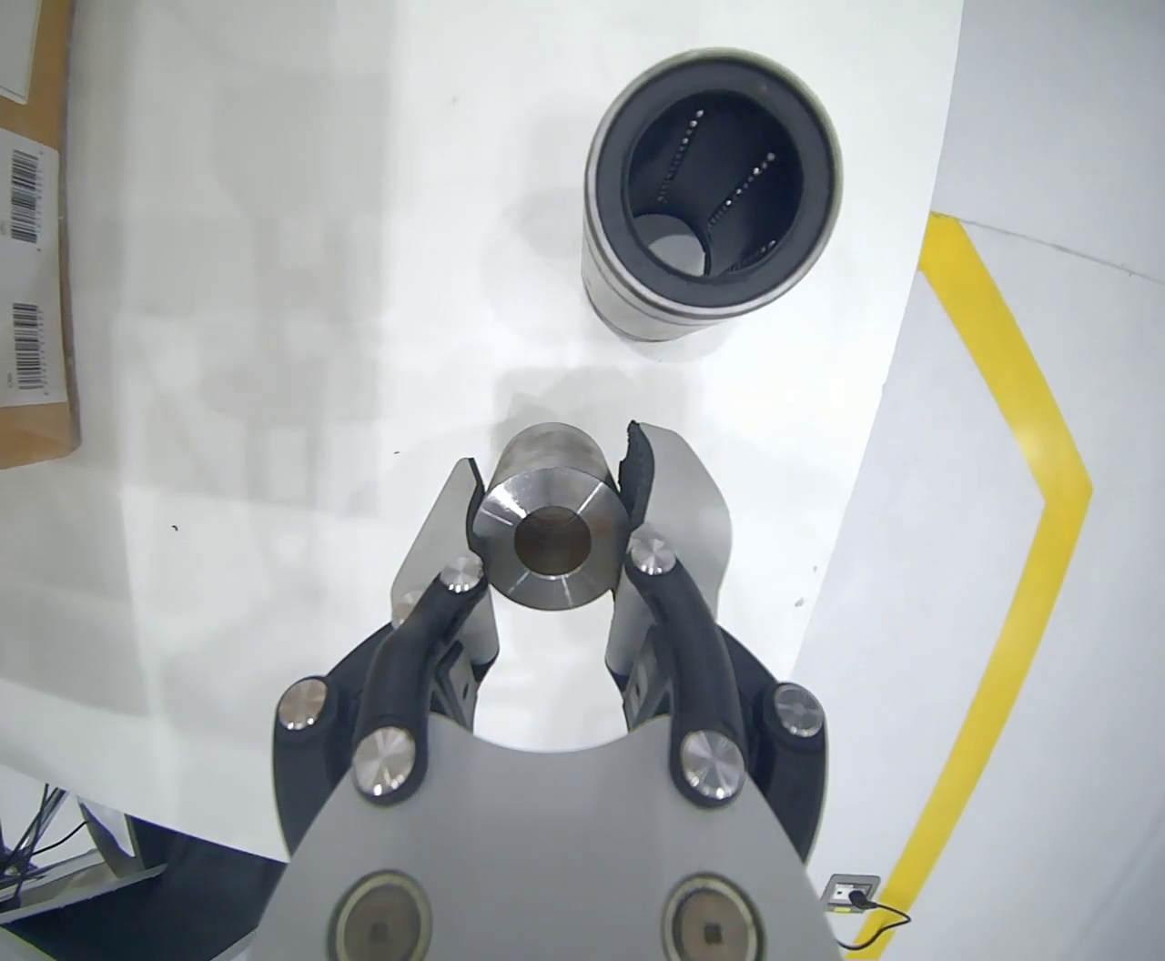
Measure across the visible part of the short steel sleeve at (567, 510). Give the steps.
Actual size ≈ 3.3 cm
Endpoints: (480, 547), (616, 491)
Size in pixels = √((616 − 480)² + (547 − 491)²) = 147 px
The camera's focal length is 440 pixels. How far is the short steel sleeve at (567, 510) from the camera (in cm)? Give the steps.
Distance from the camera = focal length × actual size ÷ size in pixels = 440 × 3.3 ÷ 147 = 9.9 cm
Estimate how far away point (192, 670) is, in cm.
19.5
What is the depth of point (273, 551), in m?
0.18
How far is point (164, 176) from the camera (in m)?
0.15
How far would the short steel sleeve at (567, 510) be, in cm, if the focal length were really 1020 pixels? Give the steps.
Distance from the camera = focal length × actual size ÷ size in pixels = 1020 × 3.3 ÷ 147 = 22.9 cm
